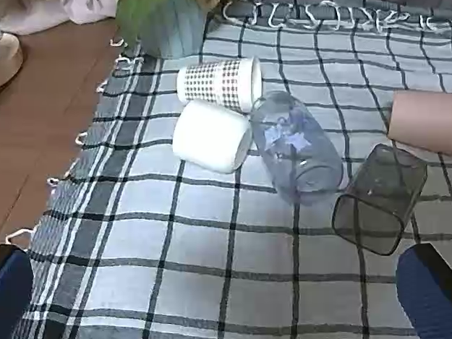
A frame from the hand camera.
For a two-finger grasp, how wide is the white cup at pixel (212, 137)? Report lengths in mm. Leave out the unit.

79

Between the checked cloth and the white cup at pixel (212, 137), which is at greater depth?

white cup

